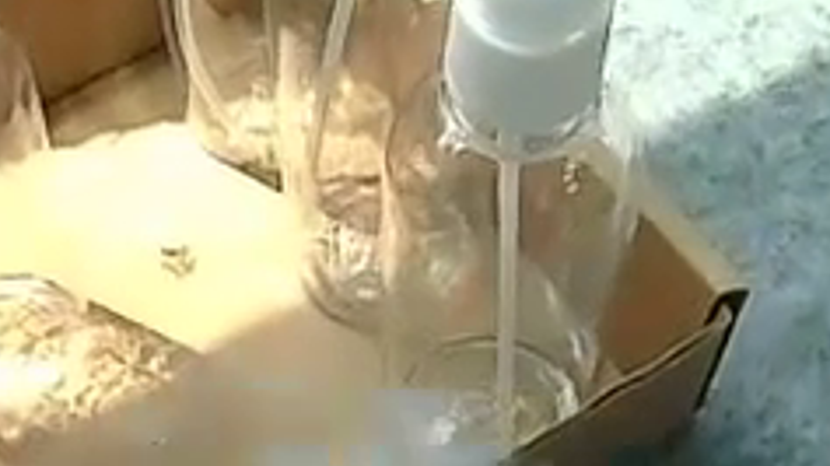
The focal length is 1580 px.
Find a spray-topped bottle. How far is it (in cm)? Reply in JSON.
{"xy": [509, 190], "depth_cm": 24.2}
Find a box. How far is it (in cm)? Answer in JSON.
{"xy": [197, 261], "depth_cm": 34.3}
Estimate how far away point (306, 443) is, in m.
0.32
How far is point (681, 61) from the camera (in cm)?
36.3
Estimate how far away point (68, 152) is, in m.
0.36
